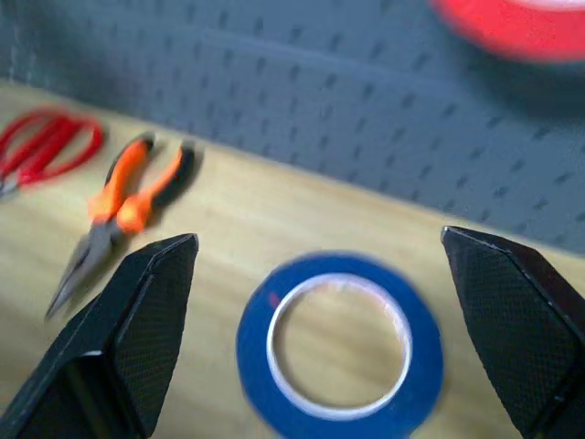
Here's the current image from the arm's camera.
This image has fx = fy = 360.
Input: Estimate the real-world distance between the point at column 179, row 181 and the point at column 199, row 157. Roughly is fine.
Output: roughly 3 cm
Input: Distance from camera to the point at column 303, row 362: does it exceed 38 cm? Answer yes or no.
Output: no
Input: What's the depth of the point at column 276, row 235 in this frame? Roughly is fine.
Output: roughly 25 cm
